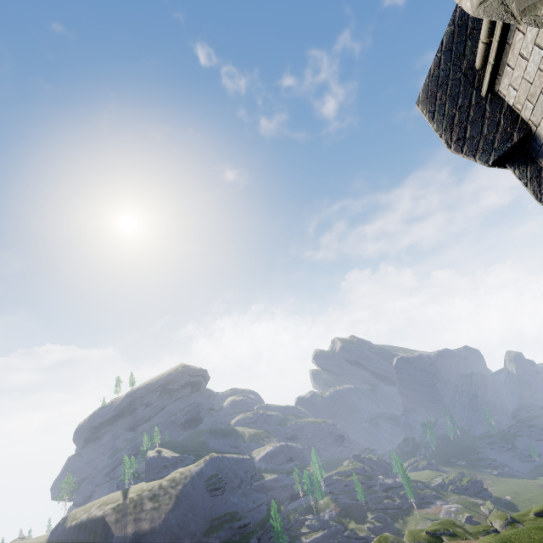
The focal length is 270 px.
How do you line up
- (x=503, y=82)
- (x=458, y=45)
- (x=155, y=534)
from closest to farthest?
1. (x=503, y=82)
2. (x=458, y=45)
3. (x=155, y=534)

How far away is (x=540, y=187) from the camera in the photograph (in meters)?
3.33

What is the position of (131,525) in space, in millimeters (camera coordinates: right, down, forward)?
(-39037, 71073, 75938)

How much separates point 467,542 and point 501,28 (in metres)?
64.0

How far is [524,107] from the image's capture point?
3152 millimetres

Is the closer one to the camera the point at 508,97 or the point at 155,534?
the point at 508,97

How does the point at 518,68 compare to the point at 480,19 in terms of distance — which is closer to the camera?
the point at 518,68

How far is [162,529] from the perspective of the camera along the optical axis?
249 ft

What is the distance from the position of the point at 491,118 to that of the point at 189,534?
111 meters

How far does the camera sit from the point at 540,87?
2.83 m

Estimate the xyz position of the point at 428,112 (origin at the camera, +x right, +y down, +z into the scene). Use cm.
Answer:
(252, -255, 436)

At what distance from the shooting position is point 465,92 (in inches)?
151

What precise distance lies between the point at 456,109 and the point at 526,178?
1.39m

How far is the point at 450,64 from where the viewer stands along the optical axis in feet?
13.1

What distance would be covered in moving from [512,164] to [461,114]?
994 mm

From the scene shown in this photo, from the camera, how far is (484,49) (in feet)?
11.2

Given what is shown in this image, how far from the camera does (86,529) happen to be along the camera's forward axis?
256ft

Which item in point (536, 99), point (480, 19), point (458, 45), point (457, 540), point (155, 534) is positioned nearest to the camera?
point (536, 99)

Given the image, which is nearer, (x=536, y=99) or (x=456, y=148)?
(x=536, y=99)

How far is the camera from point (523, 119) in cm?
325

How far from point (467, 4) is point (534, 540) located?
130ft

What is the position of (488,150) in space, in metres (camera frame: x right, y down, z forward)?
(2.88, -1.61, 3.61)

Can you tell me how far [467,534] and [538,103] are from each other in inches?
2623
